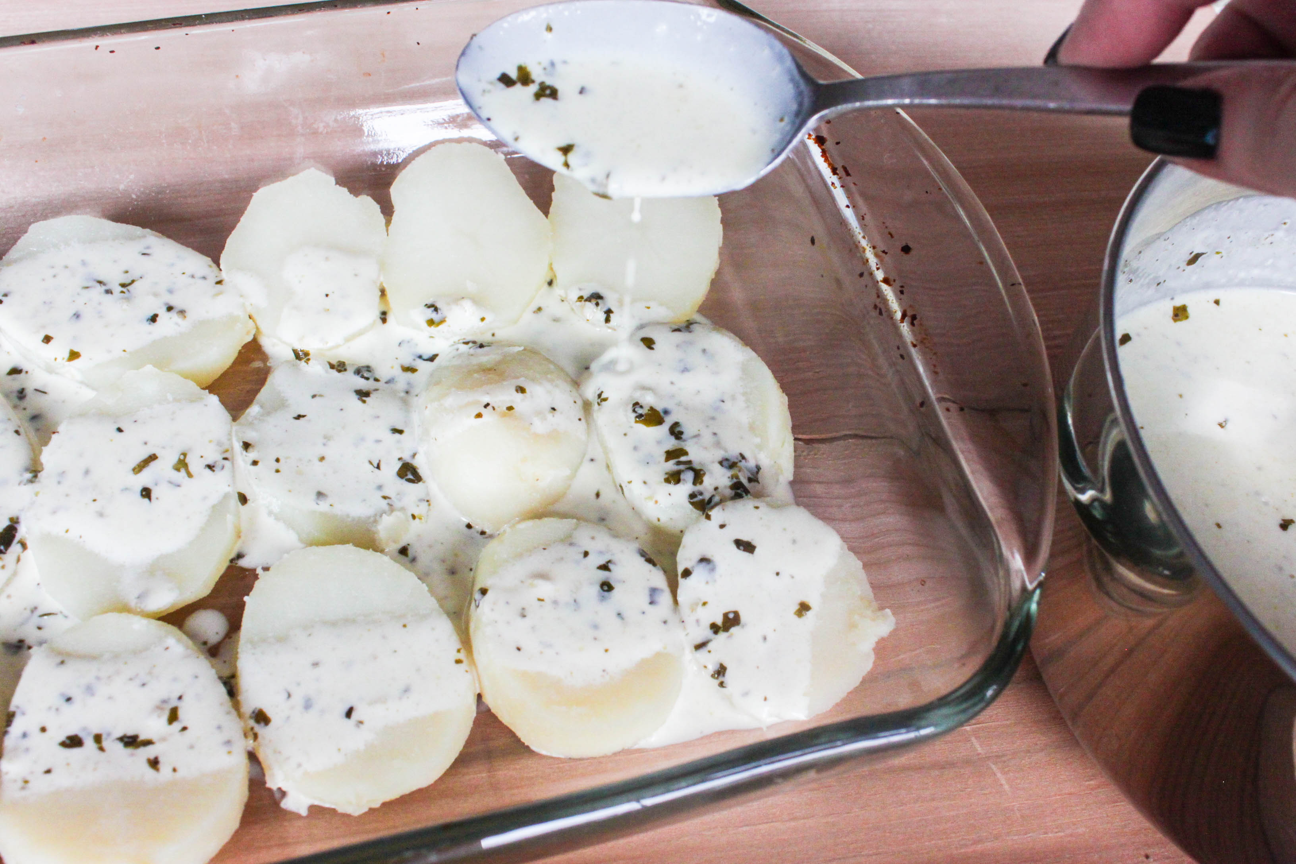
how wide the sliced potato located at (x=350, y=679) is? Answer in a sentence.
The breadth of the sliced potato located at (x=350, y=679) is about 4.9 cm.
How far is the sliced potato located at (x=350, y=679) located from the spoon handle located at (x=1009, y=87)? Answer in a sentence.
The real-world distance between the sliced potato located at (x=350, y=679) and the spoon handle located at (x=1009, y=87) is approximately 18.2 cm.
